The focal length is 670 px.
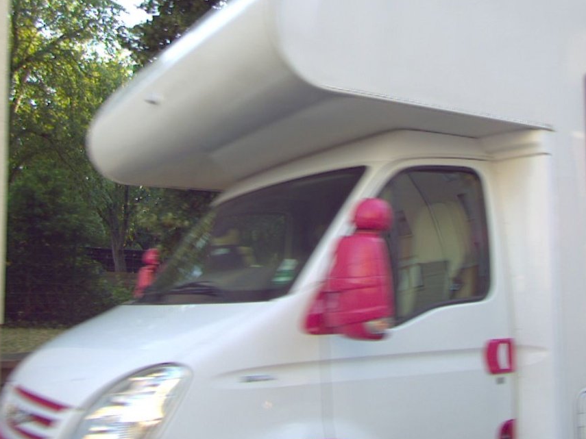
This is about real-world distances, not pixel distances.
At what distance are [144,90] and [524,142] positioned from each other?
181cm

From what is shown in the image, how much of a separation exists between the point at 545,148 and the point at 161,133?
6.17 ft

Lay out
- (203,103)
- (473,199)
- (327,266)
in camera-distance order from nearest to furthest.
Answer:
(327,266) < (203,103) < (473,199)

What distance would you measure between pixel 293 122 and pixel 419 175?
76 centimetres

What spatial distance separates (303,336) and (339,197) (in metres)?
0.60

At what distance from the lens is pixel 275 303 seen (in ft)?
8.79

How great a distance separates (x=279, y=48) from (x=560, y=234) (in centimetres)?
174

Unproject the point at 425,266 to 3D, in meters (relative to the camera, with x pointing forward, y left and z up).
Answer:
(3.59, -0.69, -0.24)

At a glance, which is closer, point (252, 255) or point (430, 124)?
point (252, 255)

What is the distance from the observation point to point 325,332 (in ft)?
7.71

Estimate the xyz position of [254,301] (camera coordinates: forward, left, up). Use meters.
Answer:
(2.63, 0.15, -0.31)

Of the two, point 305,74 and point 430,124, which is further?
point 430,124

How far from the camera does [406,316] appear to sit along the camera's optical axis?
118 inches

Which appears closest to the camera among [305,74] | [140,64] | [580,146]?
[305,74]

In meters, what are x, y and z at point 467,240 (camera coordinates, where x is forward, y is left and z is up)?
(3.28, -0.82, -0.10)

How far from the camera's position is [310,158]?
3.29 m

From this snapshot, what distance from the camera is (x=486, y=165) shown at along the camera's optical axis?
134 inches

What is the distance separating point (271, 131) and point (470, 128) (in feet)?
3.26

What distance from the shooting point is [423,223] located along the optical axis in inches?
142

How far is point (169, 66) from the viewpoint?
115 inches

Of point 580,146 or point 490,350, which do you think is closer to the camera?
point 490,350

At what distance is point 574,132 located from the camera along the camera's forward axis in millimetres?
3479

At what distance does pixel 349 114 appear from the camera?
3.21 m
